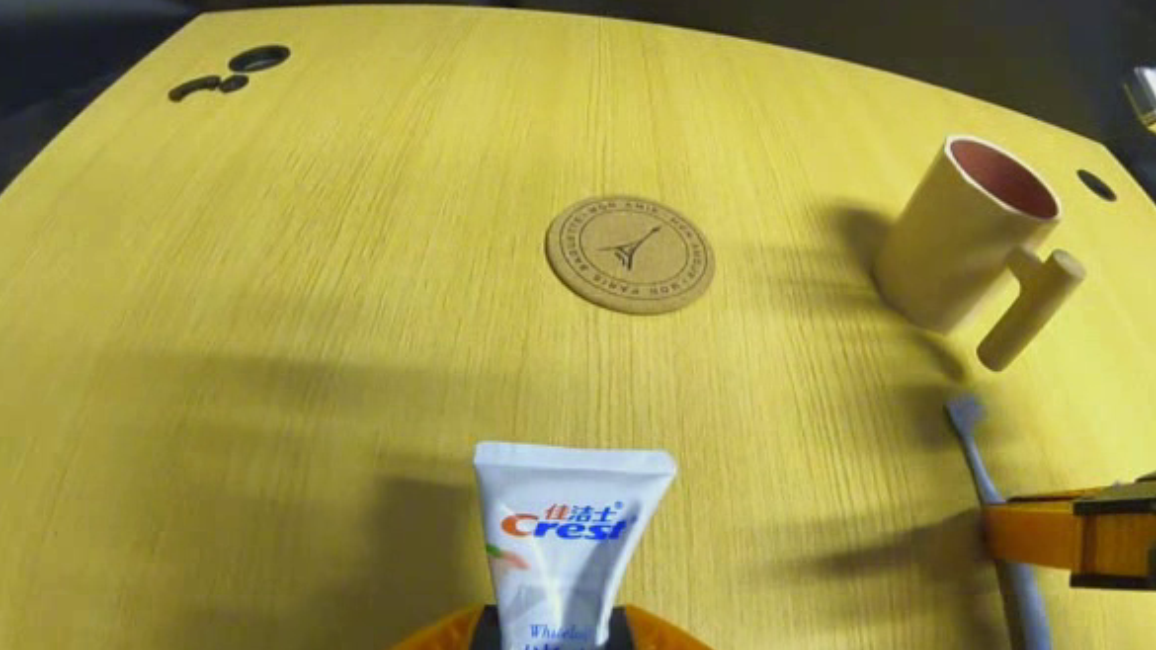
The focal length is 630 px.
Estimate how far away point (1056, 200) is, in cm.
26.0
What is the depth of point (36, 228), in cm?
29.0
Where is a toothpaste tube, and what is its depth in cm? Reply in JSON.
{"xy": [568, 496], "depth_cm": 13.6}
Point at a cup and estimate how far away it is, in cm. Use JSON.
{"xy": [981, 214], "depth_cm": 26.0}
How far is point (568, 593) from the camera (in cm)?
13.1
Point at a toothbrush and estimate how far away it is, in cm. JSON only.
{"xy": [1024, 609], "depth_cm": 21.4}
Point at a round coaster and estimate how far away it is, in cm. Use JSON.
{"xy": [629, 253], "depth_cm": 32.9}
